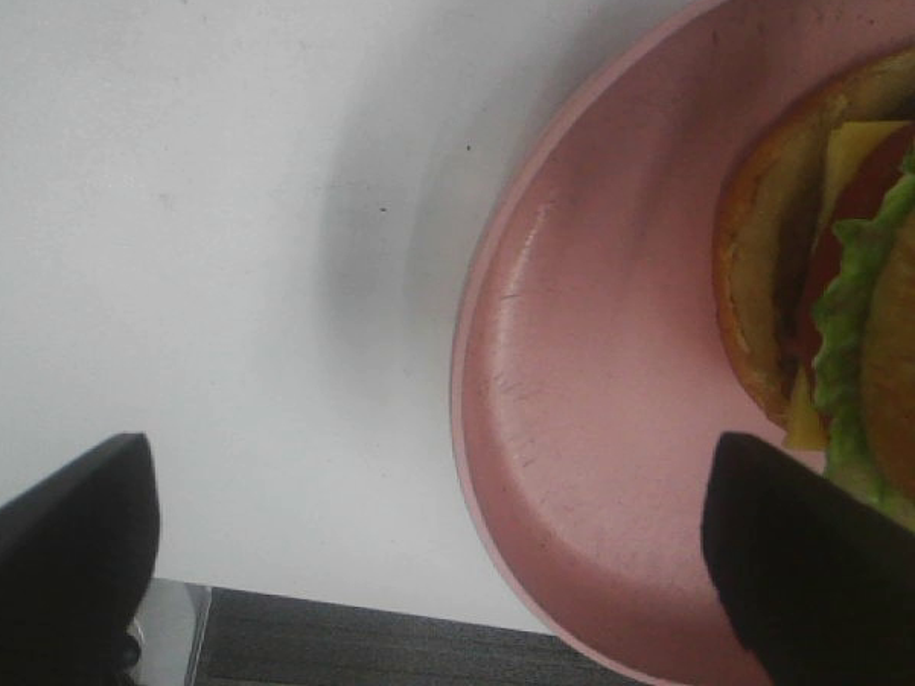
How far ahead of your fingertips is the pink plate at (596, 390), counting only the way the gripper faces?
9.5 centimetres
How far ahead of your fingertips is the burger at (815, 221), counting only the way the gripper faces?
7.3 centimetres
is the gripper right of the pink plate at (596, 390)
No
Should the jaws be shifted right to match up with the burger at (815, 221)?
Yes
